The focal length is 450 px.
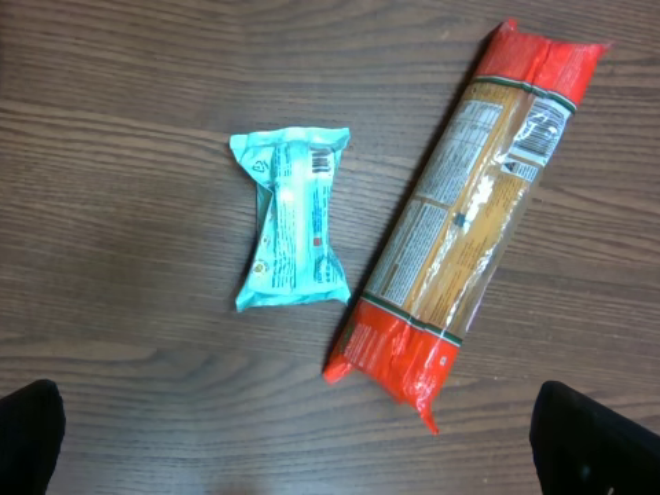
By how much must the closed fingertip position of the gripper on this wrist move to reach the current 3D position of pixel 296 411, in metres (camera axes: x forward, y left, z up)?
(0.244, 0.017, -0.091)

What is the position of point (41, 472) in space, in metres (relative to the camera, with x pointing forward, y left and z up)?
(0.083, 0.057, -0.045)

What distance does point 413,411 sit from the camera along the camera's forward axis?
35.8 centimetres

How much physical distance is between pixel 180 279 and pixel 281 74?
169 millimetres

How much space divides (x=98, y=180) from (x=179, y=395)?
0.547ft

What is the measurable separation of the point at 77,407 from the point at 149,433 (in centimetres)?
5.5

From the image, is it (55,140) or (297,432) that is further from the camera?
(297,432)

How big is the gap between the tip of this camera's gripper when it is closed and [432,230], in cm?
23.9

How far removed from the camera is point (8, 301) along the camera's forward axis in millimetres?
295

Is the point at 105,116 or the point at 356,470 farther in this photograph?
the point at 356,470

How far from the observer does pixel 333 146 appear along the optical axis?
31.7cm

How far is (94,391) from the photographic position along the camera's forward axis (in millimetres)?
307

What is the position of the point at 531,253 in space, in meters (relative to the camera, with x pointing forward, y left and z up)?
(0.376, -0.162, -0.005)

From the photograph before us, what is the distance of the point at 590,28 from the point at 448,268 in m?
0.247

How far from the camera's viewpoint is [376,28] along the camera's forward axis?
1.136 ft

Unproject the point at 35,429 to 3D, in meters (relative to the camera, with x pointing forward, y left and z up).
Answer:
(0.080, 0.056, -0.035)

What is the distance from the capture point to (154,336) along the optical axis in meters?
0.316

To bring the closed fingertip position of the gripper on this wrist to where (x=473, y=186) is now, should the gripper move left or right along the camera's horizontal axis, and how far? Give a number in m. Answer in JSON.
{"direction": "right", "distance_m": 0.107}

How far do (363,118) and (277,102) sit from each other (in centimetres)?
6.7

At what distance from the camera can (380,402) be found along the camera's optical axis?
1.154 feet

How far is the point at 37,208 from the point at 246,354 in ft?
0.600

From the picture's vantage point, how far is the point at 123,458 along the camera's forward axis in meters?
0.312

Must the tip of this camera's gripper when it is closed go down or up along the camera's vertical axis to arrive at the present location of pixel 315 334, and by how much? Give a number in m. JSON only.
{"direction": "down", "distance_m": 0.032}

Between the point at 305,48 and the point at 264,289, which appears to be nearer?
the point at 264,289

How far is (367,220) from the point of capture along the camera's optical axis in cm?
34.7
